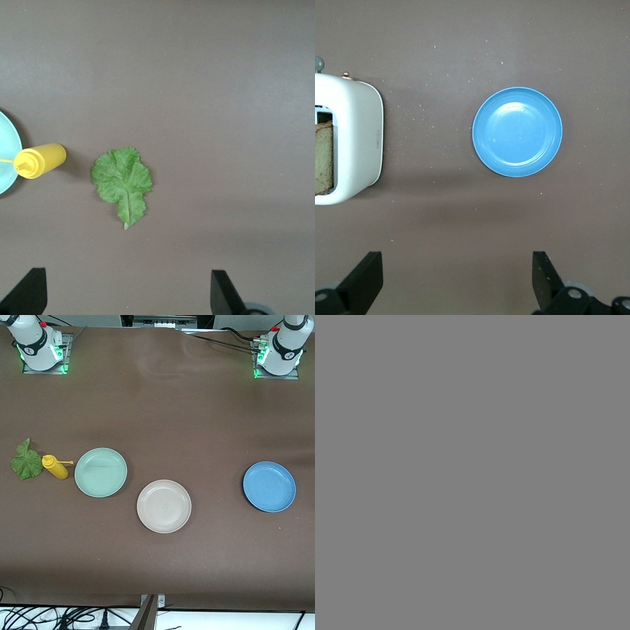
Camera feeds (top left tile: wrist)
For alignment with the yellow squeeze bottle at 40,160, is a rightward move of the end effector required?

no

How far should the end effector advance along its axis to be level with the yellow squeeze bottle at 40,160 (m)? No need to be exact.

Roughly 0.28 metres.

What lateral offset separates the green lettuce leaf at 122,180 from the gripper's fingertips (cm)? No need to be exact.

Close to 4 centimetres to the left.

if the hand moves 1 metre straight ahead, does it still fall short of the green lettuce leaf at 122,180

no

